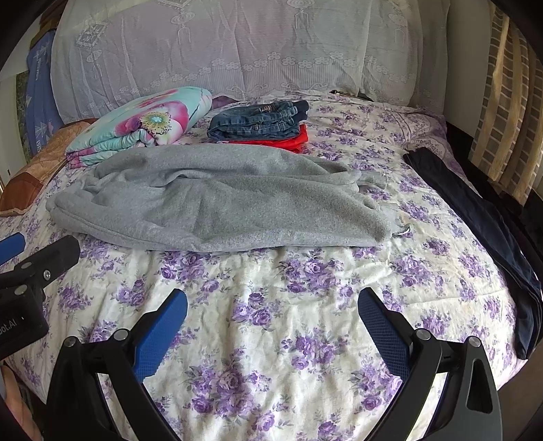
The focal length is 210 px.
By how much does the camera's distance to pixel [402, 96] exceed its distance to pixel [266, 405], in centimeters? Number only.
52.6
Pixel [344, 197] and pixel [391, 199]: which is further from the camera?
pixel [391, 199]
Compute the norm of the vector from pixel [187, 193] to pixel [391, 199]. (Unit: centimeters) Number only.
40.4
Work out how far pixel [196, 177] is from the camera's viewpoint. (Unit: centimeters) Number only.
39.2
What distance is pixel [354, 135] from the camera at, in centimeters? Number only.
62.8
